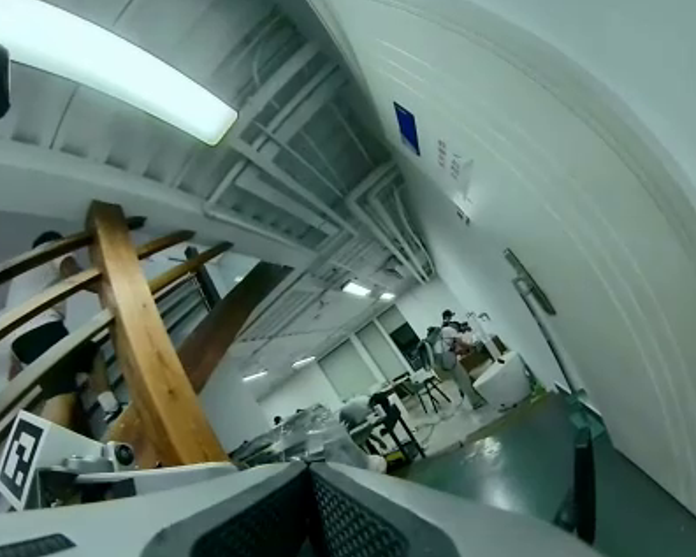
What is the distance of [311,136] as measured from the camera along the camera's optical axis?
6.063ft

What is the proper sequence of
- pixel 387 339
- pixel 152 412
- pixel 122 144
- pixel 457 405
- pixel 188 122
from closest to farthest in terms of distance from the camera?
1. pixel 152 412
2. pixel 188 122
3. pixel 122 144
4. pixel 457 405
5. pixel 387 339

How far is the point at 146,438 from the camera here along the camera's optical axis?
614 mm

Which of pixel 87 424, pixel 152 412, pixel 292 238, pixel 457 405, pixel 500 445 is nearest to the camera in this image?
pixel 152 412

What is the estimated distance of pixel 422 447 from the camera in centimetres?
295.6

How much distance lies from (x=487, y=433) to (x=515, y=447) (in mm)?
661

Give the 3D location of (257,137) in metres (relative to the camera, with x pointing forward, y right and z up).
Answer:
(1.385, -0.479, 0.800)

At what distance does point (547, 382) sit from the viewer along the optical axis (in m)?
2.063

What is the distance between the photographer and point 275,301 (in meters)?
3.117

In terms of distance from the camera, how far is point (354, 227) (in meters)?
2.770

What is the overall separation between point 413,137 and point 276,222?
156.6 centimetres

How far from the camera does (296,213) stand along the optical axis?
2035 mm

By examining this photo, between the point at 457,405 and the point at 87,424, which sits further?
the point at 457,405

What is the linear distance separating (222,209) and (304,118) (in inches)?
32.09

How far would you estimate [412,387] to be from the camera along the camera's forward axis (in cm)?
446.6

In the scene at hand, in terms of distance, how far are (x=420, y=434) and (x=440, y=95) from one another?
3.988 m

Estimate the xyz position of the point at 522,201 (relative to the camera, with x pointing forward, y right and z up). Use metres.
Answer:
(0.768, 0.538, 0.250)

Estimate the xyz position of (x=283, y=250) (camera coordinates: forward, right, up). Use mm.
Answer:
(2391, -578, 265)

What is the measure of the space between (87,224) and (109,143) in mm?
437

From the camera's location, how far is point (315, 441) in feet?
3.864

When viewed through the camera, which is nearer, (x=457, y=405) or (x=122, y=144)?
(x=122, y=144)

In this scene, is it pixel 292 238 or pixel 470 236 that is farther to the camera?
pixel 292 238

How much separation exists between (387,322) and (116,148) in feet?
15.003
